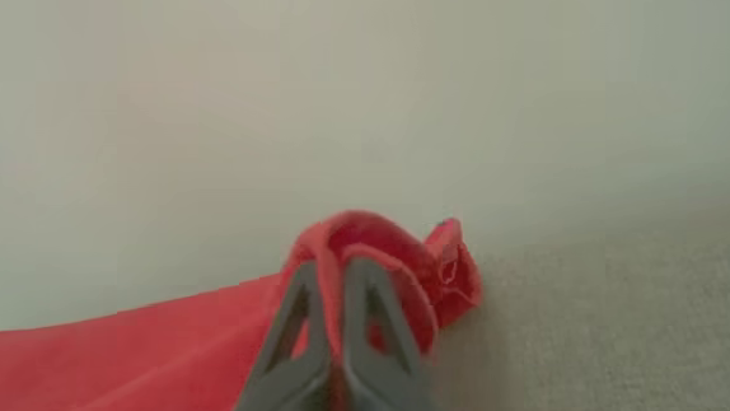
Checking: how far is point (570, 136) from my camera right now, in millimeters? Around 383 millimeters
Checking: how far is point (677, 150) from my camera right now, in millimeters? Around 379 millimeters
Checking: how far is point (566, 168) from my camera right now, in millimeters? Around 395 millimeters
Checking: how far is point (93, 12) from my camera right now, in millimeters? Around 363 millimeters
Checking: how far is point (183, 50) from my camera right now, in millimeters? Around 372 millimeters
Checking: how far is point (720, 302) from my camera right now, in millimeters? Around 225 millimeters
